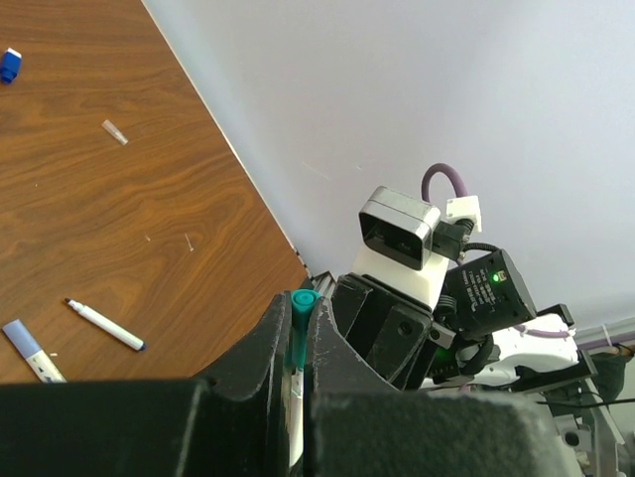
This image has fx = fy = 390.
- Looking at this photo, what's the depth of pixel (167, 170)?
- That's 0.524 meters.
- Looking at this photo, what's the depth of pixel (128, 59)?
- That's 0.545 meters.
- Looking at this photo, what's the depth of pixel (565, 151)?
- That's 0.582 meters.
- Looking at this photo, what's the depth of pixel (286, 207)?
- That's 0.770 meters.
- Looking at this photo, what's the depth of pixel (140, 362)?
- That's 0.382 meters.
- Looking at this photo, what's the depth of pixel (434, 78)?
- That's 0.605 meters.
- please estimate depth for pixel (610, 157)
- 0.565 meters from the camera.
